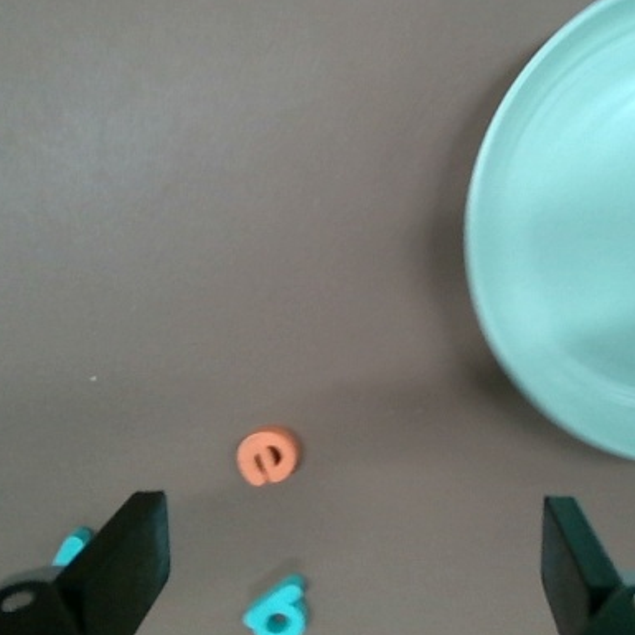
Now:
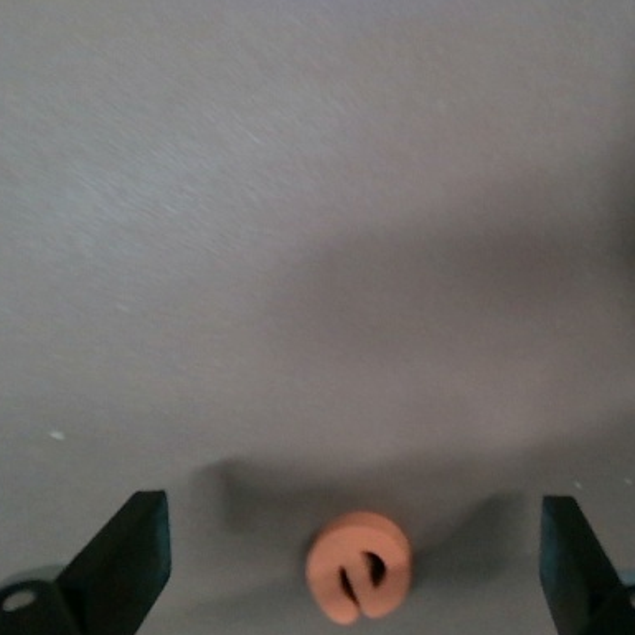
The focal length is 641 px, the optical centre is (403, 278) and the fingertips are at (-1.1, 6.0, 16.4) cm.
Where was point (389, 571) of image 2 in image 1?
[283, 456]
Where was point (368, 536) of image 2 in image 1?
[272, 437]
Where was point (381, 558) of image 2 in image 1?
[279, 449]
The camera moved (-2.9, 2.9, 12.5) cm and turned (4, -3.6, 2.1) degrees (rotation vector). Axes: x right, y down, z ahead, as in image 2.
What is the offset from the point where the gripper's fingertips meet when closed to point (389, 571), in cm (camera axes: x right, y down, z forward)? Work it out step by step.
Same point in image 1: (283, 456)
Lens distortion: small
Without the rotation = (283, 456) rotated by (-4, 3.6, -2.1) degrees = (330, 507)
Parallax in y = 507 - 571 = -64 px
Pixels from centre = 507 - 278 = 229 px
Depth = (focal length × move down - pixels from centre × move ahead) / parallax = (641 × 2.9 - 229 × 12.5) / (-64) = (1858.9 - 2862.5) / (-64) = -1003.6 / (-64) = 15.7 cm
Right of the camera = (x - centre x) × depth / focal length = (389 - 403) × 15.7 / 641 = -0.3 cm
Down from the camera = (y - centre y) × depth / focal length = (571 - 278) × 15.7 / 641 = 7.2 cm
From the fingertips = (right, down, depth) - fingertips = (-0.3, 7.2, 15.7) - (-1.1, 6.0, 16.4) = (0.8, 1.2, -0.7) cm
Between the fingers? maybe
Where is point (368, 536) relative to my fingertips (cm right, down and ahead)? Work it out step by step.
Same point in image 1: (272, 437)
Lens distortion: small
Without the rotation = (272, 437) rotated by (-4, 3.6, -2.1) degrees = (318, 487)
Parallax in x = 318 - 368 = -50 px
Pixels from centre = 318 - 403 = -85 px
Depth = (focal length × move right - pixels from centre × move ahead) / parallax = (641 × (-2.9) - (-85) × 12.5) / (-50) = (-1858.9 - (-1062.5)) / (-50) = -796.4 / (-50) = 15.9 cm
Right of the camera = (x - centre x) × depth / focal length = (368 - 403) × 15.9 / 641 = -0.9 cm
Down from the camera = (y - centre y) × depth / focal length = (536 - 278) × 15.9 / 641 = 6.4 cm
From the fingertips = (right, down, depth) - fingertips = (-0.9, 6.4, 15.9) - (-1.1, 6.0, 16.4) = (0.2, 0.4, -0.5) cm
Between the fingers? yes
